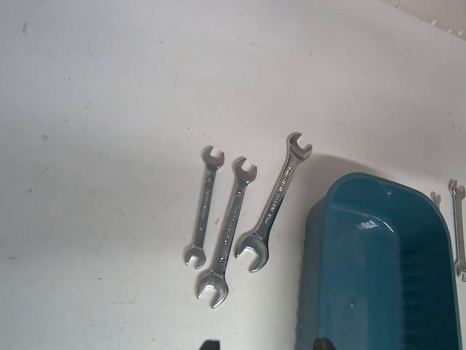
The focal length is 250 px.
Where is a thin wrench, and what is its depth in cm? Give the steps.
Position in the image: (456, 191)
Edges: (456, 180), (463, 281)
Size in pixels = √((463 - 456)² + (281 - 180)²) = 101 px
Real size ≈ 15.5 cm
Depth = focal length · real size / size in pixels = 250 · 15.5 / 101 = 38.4 cm
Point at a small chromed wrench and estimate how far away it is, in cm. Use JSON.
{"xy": [212, 278], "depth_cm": 24.0}
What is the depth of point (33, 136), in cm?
21.9
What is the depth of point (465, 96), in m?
0.489
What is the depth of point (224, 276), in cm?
24.5
